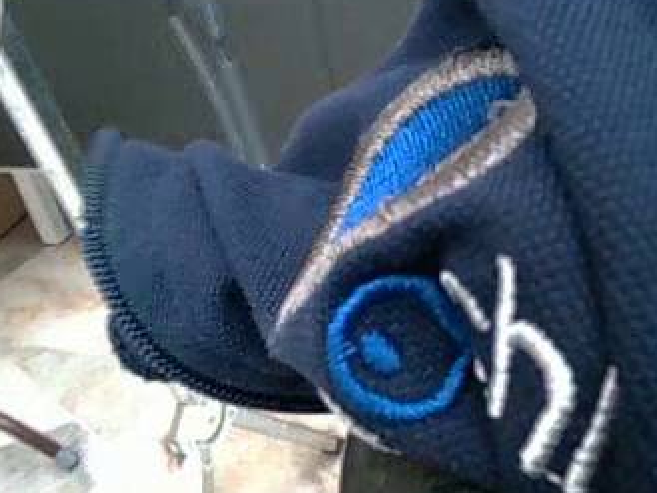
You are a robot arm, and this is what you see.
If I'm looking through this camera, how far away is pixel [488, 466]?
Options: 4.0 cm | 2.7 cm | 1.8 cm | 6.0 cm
6.0 cm
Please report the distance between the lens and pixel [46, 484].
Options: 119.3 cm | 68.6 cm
119.3 cm
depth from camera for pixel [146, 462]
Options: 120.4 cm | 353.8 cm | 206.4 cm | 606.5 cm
120.4 cm
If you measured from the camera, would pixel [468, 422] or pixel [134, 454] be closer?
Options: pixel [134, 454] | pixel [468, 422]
pixel [468, 422]
